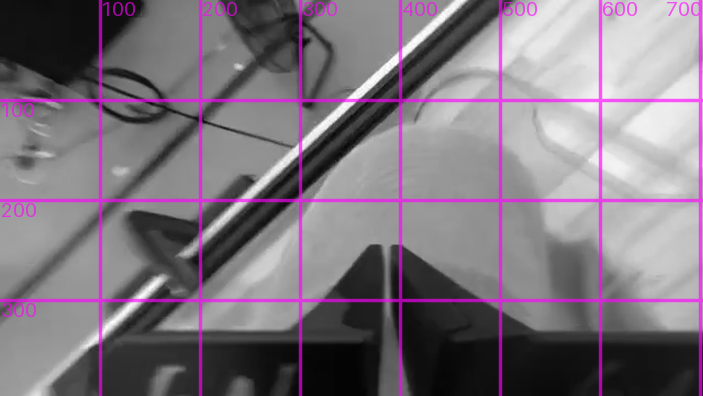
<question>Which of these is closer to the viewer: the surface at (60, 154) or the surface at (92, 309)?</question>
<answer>the surface at (92, 309)</answer>
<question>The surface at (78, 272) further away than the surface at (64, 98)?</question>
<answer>no</answer>
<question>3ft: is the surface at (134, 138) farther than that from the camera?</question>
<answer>yes</answer>
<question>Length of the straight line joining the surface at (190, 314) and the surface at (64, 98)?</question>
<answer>6.9ft</answer>
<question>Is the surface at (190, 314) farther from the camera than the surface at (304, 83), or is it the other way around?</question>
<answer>the surface at (304, 83)</answer>
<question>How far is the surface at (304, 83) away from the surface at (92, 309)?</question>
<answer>4.1ft</answer>
